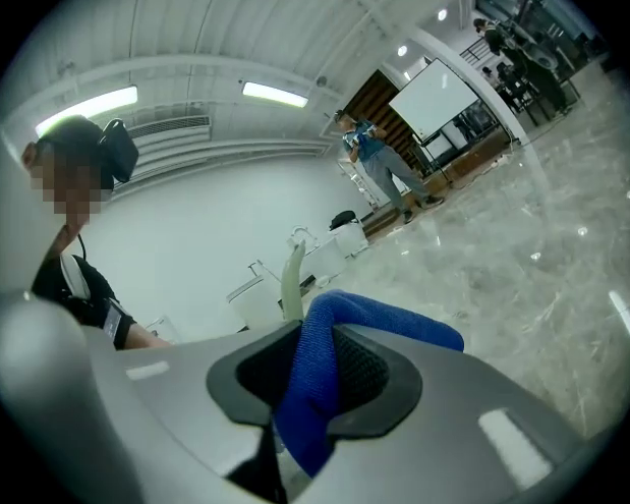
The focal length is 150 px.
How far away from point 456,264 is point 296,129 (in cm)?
365.1

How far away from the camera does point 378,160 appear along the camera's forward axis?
1.614 m

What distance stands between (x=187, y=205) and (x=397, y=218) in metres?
3.388

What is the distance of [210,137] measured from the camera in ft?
5.414

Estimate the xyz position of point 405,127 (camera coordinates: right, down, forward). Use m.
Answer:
(2.395, -3.281, 3.001)

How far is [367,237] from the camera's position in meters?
2.994

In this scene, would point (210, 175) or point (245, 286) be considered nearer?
point (245, 286)

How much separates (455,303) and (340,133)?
442.3cm

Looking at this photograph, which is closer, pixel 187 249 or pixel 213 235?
pixel 187 249

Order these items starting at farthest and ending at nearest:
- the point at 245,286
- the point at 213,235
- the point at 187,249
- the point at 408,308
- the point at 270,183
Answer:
the point at 270,183 > the point at 213,235 > the point at 187,249 > the point at 245,286 > the point at 408,308

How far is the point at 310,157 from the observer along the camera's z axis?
11.621 feet

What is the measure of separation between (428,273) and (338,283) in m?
0.905

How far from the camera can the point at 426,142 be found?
2.311 m

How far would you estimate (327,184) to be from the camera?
3484 millimetres

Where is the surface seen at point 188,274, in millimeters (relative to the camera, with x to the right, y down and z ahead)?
(-1487, 275, 1522)

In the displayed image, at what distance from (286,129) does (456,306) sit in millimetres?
3663

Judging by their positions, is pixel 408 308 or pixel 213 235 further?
pixel 213 235

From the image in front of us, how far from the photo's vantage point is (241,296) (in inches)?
41.66

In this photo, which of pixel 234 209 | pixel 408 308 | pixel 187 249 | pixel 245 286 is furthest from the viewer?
pixel 234 209

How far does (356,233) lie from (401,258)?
1259mm

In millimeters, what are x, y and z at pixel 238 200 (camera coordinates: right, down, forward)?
(-1181, -794, 2164)

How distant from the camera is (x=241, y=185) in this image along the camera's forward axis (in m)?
2.263

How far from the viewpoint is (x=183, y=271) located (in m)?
1.498
